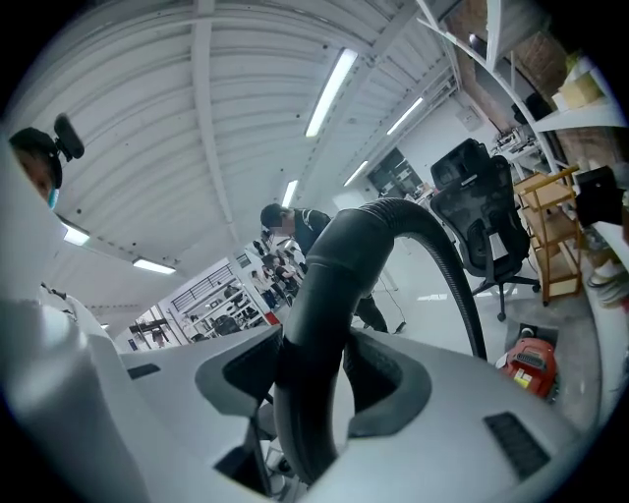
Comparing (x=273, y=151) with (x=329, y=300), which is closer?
(x=329, y=300)

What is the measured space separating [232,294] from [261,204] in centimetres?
254.0

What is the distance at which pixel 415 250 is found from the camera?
8.872 ft

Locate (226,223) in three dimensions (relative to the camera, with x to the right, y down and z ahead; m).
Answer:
(-1.954, -0.723, 3.083)

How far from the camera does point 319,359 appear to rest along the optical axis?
0.084 m

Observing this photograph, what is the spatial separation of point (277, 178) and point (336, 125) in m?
1.541

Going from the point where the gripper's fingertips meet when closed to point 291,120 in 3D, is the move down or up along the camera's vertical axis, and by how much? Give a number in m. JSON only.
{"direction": "up", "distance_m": 1.997}

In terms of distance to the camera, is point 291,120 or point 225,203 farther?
point 225,203

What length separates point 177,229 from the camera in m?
2.105

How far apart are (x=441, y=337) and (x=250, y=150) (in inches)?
120.52

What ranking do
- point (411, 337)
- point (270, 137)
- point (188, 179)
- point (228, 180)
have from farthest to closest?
point (228, 180)
point (270, 137)
point (188, 179)
point (411, 337)

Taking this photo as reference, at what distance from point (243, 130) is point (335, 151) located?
8.033 ft

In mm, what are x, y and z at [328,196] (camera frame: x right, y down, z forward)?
(522, -1875, 4592)

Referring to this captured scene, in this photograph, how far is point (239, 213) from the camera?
10.207 feet

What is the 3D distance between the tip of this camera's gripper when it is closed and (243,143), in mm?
2373

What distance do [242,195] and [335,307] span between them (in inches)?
123.63

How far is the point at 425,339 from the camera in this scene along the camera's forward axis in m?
0.978

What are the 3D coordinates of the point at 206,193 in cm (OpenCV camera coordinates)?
(-168.1, -99.3, 198.4)

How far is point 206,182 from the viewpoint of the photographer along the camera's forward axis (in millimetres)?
1805

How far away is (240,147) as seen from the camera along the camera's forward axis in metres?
1.663

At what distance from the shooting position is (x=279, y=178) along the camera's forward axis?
2926mm

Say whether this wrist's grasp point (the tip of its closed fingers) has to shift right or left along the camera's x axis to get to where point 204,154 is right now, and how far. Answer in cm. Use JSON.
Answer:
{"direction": "left", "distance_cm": 132.2}

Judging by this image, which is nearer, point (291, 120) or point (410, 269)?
point (291, 120)

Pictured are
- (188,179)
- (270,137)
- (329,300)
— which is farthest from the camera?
(270,137)

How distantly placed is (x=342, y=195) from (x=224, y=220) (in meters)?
3.515

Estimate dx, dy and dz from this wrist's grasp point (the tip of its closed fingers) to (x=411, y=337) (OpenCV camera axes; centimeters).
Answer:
(90.1, 69.3, 99.7)

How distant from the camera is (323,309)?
9.1 cm
